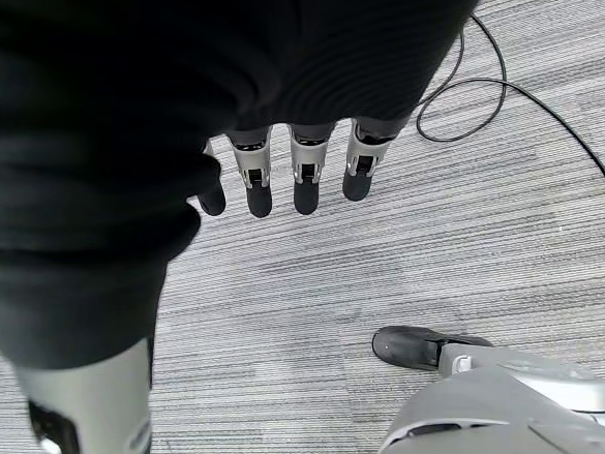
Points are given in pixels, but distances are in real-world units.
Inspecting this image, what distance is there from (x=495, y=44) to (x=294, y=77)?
681mm

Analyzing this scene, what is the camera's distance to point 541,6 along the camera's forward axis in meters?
0.590

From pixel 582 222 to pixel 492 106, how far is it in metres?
0.233

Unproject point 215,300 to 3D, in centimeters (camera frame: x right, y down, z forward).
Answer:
(-18.9, 16.0, 69.3)

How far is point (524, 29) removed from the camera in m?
0.592

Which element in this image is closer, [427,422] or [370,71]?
[370,71]

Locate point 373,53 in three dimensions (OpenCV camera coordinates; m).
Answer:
(0.015, -0.037, 0.072)

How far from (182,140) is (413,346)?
524 mm

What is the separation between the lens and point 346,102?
9.0cm

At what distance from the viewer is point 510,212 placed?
1.845 ft

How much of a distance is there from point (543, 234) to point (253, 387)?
0.581 metres

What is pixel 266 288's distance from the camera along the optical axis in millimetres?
662

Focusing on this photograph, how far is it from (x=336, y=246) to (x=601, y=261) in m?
0.401

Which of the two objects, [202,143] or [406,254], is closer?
[202,143]

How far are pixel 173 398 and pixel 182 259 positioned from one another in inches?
12.16

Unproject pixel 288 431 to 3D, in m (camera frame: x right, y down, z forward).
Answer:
(-0.029, 0.395, 0.622)

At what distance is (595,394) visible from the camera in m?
0.284

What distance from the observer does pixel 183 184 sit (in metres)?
0.065

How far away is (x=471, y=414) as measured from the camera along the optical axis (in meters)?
0.211

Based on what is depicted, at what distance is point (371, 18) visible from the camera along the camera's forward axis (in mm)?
62

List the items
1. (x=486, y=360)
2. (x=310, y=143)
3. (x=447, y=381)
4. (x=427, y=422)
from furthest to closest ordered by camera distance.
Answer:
(x=486, y=360), (x=447, y=381), (x=427, y=422), (x=310, y=143)

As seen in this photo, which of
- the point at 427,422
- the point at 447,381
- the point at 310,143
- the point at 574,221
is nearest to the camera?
the point at 310,143

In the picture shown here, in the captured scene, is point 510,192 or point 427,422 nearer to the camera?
point 427,422
